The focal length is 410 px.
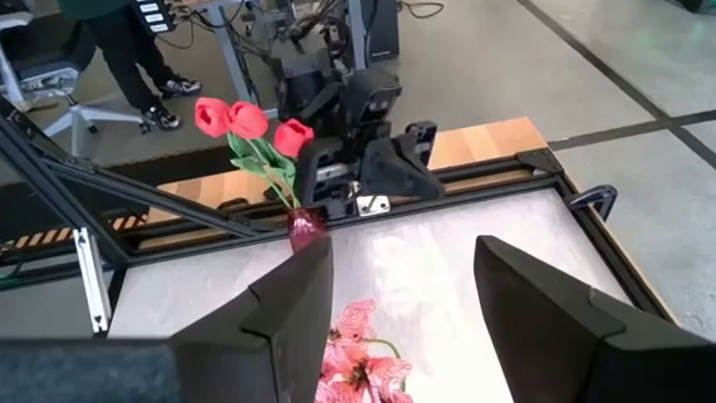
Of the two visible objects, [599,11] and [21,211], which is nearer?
[21,211]

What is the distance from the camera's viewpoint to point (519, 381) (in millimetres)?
84

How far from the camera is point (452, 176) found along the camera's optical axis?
69.4cm

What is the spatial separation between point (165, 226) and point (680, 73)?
2.641 metres

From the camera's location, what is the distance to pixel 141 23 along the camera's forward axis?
6.204ft

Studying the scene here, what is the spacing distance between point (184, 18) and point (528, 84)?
179.9 cm

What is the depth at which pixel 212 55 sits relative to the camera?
2.801 metres

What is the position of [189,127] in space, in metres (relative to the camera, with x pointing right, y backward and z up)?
(-0.967, -2.324, 0.425)

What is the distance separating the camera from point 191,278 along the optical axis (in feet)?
2.093

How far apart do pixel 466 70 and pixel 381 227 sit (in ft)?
6.798

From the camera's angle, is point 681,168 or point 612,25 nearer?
point 681,168

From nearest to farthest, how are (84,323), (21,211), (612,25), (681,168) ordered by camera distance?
(84,323) < (681,168) < (21,211) < (612,25)

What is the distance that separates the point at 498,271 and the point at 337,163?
305 millimetres

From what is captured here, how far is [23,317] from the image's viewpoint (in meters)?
0.633

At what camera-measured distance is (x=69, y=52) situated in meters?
2.022

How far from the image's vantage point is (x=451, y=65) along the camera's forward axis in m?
2.506

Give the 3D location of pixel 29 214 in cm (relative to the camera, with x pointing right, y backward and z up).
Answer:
(-168.3, -208.3, -6.5)

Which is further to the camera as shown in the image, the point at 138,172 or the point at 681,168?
the point at 138,172

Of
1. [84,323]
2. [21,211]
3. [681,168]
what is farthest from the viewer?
[21,211]

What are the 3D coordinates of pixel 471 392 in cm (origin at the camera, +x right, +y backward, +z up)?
(13.4, -48.2, -22.4)

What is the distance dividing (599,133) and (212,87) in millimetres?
2184

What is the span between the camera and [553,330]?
7.1cm

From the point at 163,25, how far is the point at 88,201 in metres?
1.483
